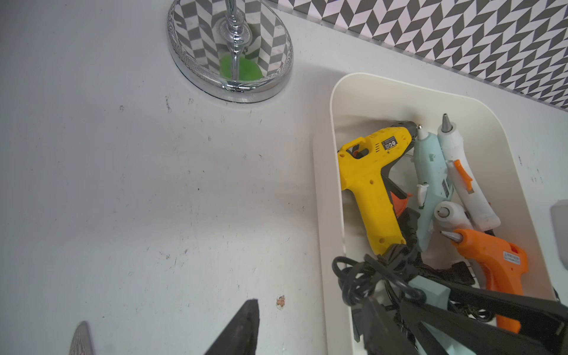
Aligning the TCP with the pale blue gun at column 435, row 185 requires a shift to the right.
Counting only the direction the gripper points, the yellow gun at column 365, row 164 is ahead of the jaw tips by 13.4cm.
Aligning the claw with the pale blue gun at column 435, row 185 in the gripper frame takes 17.7cm to the right and 2.6cm down.
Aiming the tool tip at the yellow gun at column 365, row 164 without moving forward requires 7.9cm to the right and 0.9cm up.
